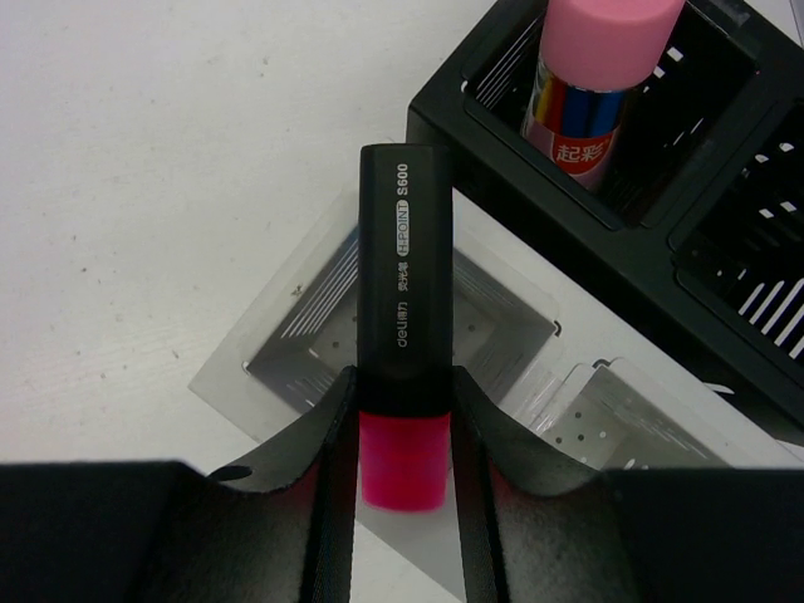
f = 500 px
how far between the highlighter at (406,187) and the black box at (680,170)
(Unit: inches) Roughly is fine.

4 inches

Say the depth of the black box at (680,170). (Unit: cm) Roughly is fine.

17 centimeters

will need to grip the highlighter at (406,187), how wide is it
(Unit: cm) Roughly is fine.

3 centimeters

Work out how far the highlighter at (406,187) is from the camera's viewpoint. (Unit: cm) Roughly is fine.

14 centimeters

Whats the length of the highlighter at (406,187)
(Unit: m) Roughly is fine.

0.11 meters

